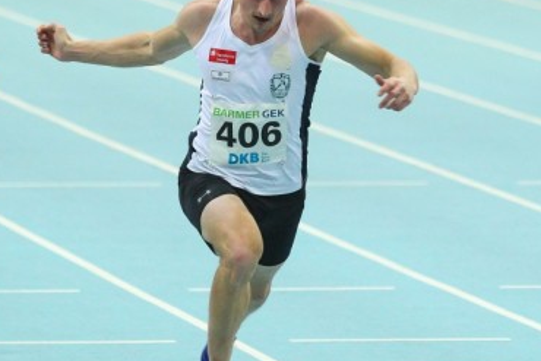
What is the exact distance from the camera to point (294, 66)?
1529cm

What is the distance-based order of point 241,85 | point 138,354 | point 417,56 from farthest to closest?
point 417,56, point 138,354, point 241,85

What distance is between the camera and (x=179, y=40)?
1569 cm

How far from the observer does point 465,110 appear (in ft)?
99.3

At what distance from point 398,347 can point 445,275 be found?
257 centimetres

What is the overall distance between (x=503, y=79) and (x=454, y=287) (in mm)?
11379

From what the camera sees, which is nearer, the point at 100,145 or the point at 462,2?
the point at 100,145

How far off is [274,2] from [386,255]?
25.1ft

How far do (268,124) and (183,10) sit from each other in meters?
0.57

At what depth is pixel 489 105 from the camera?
3059 centimetres

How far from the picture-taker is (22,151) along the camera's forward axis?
26978 millimetres

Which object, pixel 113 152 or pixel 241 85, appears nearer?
pixel 241 85

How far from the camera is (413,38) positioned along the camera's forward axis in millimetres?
35745

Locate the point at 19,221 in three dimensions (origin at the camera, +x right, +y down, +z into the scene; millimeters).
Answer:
(-1403, 229, 23449)

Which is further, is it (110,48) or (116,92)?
(116,92)

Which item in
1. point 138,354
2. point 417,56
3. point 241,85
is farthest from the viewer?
point 417,56

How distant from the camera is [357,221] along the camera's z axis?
2387cm

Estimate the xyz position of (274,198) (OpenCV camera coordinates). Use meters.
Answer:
(0.01, 0.07, 15.69)

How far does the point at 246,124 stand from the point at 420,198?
9790 millimetres

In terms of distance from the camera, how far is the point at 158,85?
3148 cm

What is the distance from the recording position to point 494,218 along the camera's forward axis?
24.2 meters

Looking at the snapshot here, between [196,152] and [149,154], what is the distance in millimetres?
11052

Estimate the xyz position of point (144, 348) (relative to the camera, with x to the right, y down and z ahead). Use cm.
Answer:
(-57, 76, 1890)
